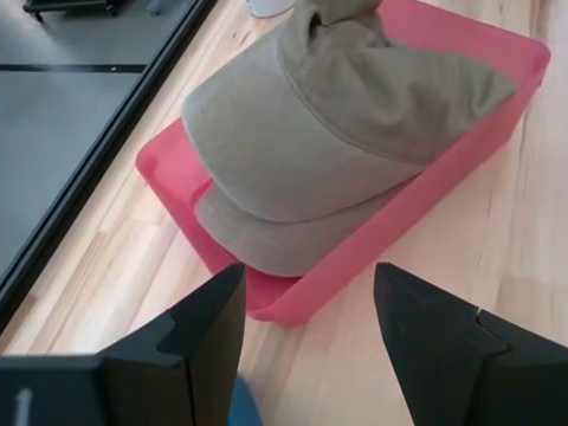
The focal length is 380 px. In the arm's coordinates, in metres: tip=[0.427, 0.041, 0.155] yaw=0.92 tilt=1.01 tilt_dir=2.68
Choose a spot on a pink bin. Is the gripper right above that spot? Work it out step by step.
Pink bin: pixel (445, 178)
Spot straight below the gripper: (370, 395)
Offset right in the image ≈ 0.072 m
Offset up in the image ≈ 0.125 m
Image right, in the arm's axes = (cos(yaw), sin(yaw)) = (cos(0.92), sin(0.92)) = (0.606, 0.796)
Image up, in the arm's axes = (-sin(yaw), cos(yaw)) = (-0.796, 0.606)
Move = offset right * image right + offset up * image up = 0.072 * (0.606, 0.796) + 0.125 * (-0.796, 0.606) = (-0.056, 0.133) m
Goal = tip + move = (0.427, 0.041) + (-0.056, 0.133) = (0.371, 0.174) m
Distance to move = sqrt((-0.056)^2 + 0.133^2) = 0.144 m
Lined up (within 0.02 m)? 0.144 >= 0.02, so no
